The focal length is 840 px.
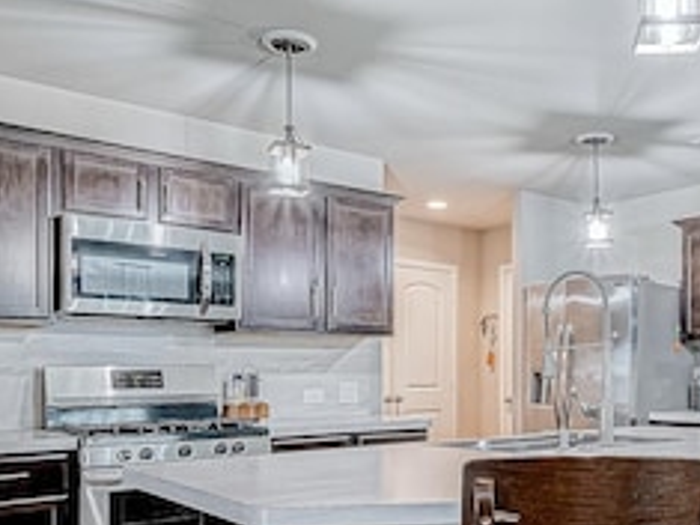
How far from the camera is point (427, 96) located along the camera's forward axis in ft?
13.5

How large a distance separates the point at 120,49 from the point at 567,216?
143 inches

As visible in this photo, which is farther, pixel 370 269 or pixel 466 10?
pixel 370 269

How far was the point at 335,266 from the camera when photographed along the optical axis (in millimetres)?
4802

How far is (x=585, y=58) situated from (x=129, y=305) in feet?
7.59

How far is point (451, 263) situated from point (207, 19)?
4.08 meters

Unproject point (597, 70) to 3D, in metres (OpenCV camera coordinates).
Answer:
(1.08, -0.82, 3.63)

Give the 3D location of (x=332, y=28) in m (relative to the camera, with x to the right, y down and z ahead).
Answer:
(-0.04, -0.87, 3.40)

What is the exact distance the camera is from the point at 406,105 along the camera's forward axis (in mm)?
4262

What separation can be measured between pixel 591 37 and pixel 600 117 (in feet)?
3.52

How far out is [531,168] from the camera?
17.5ft

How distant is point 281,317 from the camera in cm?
462

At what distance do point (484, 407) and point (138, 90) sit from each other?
397 cm

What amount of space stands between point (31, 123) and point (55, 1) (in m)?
1.07

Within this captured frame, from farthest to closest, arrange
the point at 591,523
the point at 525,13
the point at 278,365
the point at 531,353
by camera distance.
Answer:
the point at 531,353
the point at 278,365
the point at 525,13
the point at 591,523

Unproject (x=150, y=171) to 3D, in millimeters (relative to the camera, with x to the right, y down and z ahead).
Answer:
(-900, -402, 4300)

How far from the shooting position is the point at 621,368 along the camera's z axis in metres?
5.13

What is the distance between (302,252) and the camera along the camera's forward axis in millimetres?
4719

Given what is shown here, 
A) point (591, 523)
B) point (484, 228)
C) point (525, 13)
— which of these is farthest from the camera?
point (484, 228)

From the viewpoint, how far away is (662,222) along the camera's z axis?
5.89 metres

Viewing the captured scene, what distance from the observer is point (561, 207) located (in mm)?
6234

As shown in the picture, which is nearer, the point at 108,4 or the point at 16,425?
the point at 108,4
